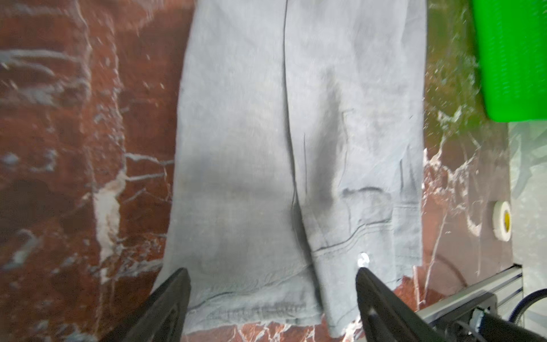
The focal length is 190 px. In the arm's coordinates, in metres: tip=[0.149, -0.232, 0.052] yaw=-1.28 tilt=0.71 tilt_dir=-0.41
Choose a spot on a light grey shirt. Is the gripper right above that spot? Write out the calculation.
Light grey shirt: pixel (295, 133)
Spot straight below the gripper: (243, 256)
Error right in the image ~ 0.038 m
Error up in the image ~ 0.079 m
Image right, in the arm's axes = (cos(yaw), sin(yaw)) = (cos(-1.28), sin(-1.28)) = (0.287, -0.958)
Image up, in the arm's axes = (-sin(yaw), cos(yaw)) = (0.958, 0.287)
Move = error right * image right + error up * image up = 0.038 * (0.287, -0.958) + 0.079 * (0.958, 0.287) = (0.087, -0.014) m
New position = tip + move = (0.149, -0.232) + (0.087, -0.014) = (0.236, -0.246) m
Length of the move = sqrt(0.087**2 + (-0.014)**2) = 0.088 m
Lined up (within 0.02 m)? 0.088 >= 0.02, so no
